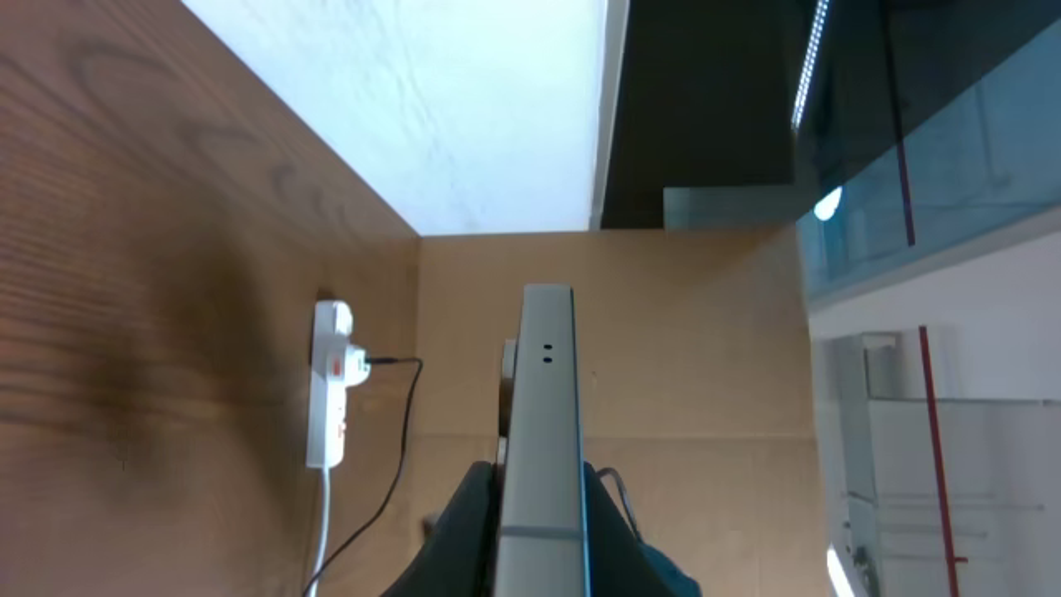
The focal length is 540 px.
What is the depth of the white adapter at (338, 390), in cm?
69.0
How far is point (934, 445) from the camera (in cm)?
256.3
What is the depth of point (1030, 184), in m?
1.994
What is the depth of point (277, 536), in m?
0.591
